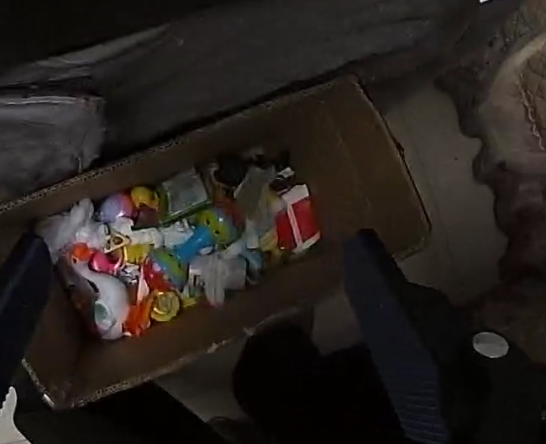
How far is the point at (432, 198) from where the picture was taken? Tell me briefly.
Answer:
Roughly 0.946 m from the viewpoint.
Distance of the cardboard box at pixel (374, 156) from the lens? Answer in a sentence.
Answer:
It's 0.517 m away.
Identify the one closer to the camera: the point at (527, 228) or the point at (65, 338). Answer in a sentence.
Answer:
The point at (65, 338) is nearer the lens.
